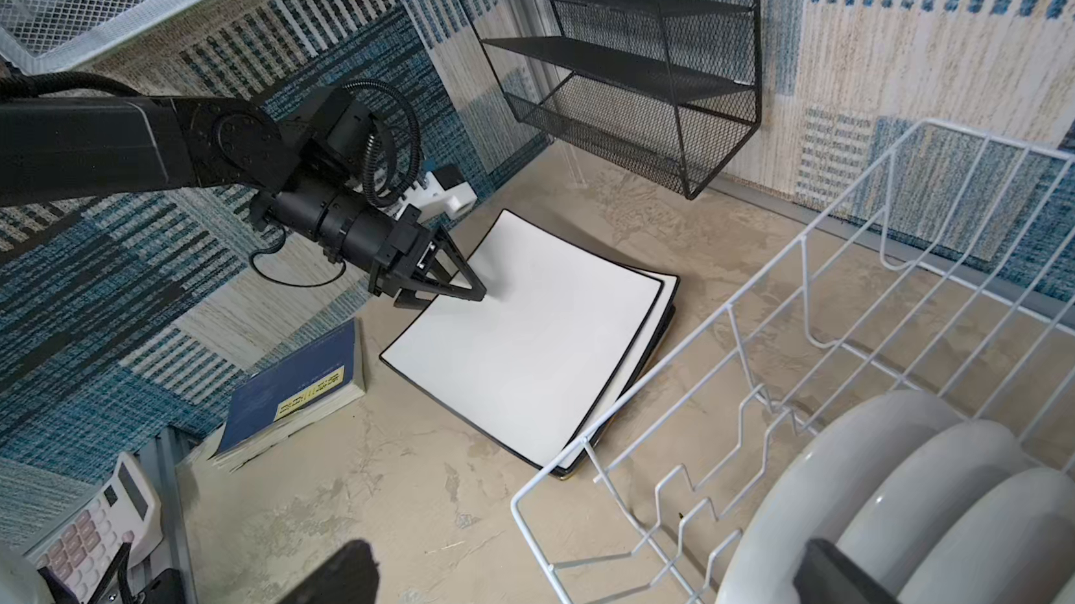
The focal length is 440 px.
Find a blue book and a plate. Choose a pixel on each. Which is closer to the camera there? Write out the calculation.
Blue book: pixel (316, 379), depth ≈ 54.8 cm
Plate: pixel (821, 490), depth ≈ 18.2 cm
Compare the depths: 18.2 < 54.8
Answer: plate
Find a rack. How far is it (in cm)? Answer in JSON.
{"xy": [955, 322], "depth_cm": 38.5}
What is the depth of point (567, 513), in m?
0.39
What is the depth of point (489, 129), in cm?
72.7
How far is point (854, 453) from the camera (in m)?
0.19
